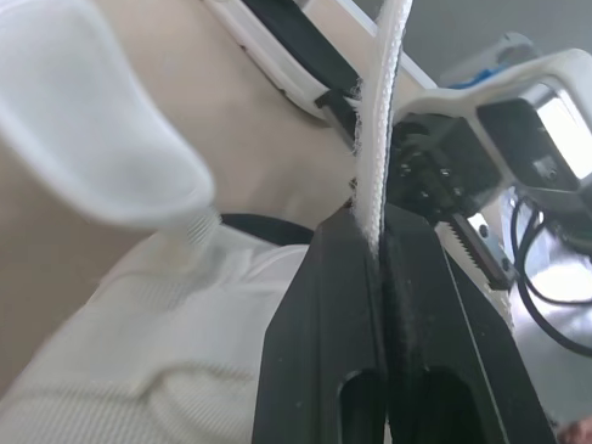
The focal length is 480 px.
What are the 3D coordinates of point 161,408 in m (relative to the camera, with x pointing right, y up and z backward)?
(-0.025, -0.035, -0.094)

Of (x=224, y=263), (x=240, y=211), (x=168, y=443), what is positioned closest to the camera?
(x=168, y=443)

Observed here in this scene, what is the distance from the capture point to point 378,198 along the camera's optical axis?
0.257 ft

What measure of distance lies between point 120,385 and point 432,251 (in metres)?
0.067

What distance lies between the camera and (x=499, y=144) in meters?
0.189

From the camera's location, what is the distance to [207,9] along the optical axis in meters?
0.358

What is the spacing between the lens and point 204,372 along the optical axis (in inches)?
3.86

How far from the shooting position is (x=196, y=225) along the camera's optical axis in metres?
0.144

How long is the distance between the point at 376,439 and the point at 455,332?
0.017 metres

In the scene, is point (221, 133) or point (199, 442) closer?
point (199, 442)

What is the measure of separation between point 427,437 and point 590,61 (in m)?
0.150

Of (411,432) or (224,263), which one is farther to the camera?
(224,263)

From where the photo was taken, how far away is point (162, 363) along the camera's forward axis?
100 millimetres

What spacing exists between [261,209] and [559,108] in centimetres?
14.9

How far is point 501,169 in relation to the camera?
0.652 feet

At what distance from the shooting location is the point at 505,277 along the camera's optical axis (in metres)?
0.208

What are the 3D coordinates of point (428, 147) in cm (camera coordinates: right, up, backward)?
(5.6, 3.2, -20.0)

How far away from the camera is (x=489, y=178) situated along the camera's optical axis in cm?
20.1

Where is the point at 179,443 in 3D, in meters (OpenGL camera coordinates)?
(-0.022, -0.041, -0.093)

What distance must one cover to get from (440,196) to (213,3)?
9.51 inches

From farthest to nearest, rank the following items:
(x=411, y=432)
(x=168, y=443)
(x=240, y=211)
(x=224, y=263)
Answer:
(x=240, y=211) > (x=224, y=263) > (x=168, y=443) > (x=411, y=432)

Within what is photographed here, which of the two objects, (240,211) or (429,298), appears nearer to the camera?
(429,298)

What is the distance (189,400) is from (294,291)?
1.58 inches
